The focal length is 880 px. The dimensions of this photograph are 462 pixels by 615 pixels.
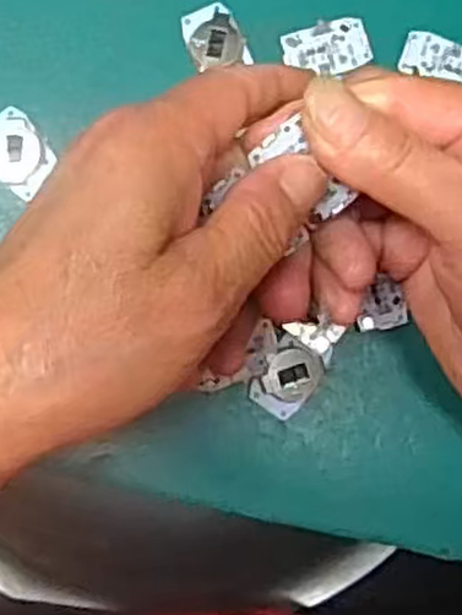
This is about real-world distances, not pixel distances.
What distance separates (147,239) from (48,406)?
0.042 metres

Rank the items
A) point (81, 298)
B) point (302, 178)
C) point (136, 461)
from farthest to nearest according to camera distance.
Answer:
point (136, 461) > point (302, 178) > point (81, 298)

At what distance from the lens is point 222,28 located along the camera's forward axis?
0.290m

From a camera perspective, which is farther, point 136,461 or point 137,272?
point 136,461

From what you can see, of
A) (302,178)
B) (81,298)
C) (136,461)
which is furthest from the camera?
(136,461)

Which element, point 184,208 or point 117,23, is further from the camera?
point 117,23

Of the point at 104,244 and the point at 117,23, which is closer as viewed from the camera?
the point at 104,244

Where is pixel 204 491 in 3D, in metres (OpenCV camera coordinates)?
(-0.009, 0.060, 0.290)

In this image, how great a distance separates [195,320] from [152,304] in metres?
0.010

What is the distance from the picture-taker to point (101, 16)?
29.1 cm

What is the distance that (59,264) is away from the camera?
0.631ft

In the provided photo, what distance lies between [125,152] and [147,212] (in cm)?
1.5

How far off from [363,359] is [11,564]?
0.288 m

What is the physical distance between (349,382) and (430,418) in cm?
3.0

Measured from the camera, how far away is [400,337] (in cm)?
29.2

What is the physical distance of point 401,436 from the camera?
29.4 cm

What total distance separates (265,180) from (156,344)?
2.11 inches

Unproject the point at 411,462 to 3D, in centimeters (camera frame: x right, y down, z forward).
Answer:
(6.0, 5.1, 29.4)

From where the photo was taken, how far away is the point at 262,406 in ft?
0.945

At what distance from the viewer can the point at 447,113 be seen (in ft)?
0.739

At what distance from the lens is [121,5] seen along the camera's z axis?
0.291m

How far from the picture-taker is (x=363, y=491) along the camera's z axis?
29.3 cm

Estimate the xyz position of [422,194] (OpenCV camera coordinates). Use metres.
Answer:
(0.047, -0.028, 0.213)
